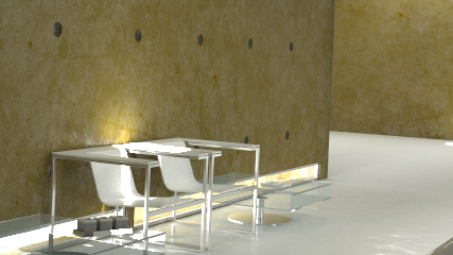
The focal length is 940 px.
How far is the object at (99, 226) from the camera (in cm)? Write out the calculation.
Edge pixels: (74, 231), (128, 224)
Physical size ≈ 30.6 cm
Size in the image = √((128 − 74)² + (231 − 224)²) = 54 px
Distance = focal length × physical size ÷ size in the image = 940 × 30.6 ÷ 54 = 532.7 cm
